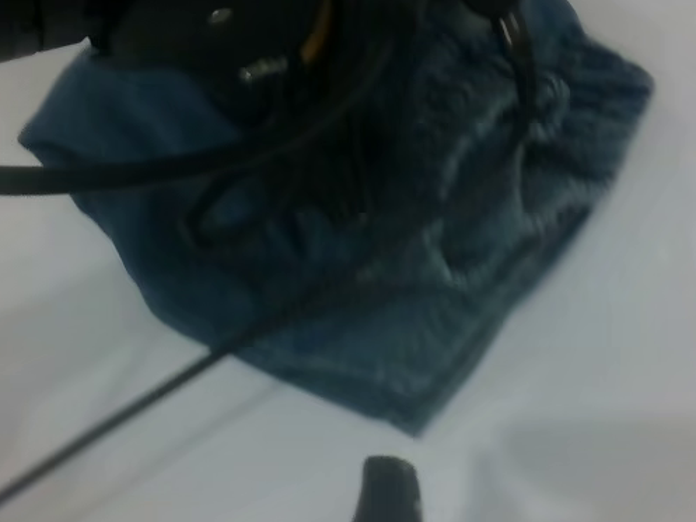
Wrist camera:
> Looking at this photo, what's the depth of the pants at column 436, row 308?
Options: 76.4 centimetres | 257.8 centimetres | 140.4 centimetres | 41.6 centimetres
41.6 centimetres
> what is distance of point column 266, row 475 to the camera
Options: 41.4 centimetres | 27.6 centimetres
41.4 centimetres
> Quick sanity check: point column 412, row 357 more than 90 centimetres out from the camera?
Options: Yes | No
No
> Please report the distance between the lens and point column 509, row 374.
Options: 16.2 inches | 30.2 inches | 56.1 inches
16.2 inches
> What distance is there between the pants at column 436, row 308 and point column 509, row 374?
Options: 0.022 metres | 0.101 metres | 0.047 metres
0.047 metres
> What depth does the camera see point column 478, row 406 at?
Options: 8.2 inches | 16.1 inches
16.1 inches
